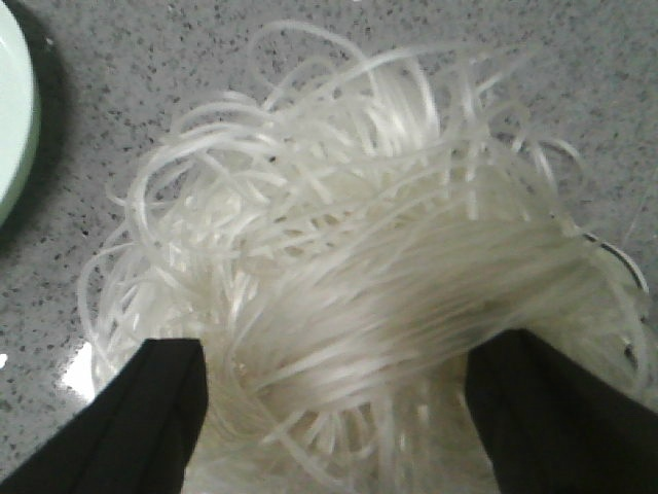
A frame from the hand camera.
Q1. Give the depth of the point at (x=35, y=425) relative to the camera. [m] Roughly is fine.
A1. Approx. 0.20 metres.

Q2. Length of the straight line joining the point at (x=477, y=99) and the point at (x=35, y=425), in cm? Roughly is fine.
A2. Approx. 22 centimetres.

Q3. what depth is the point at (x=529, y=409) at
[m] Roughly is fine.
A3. Approx. 0.09 metres.

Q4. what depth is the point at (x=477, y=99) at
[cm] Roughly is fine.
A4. Approx. 22 centimetres.

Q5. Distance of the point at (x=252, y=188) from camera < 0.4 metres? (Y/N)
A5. Y.

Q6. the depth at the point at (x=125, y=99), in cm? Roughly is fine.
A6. Approx. 23 centimetres.

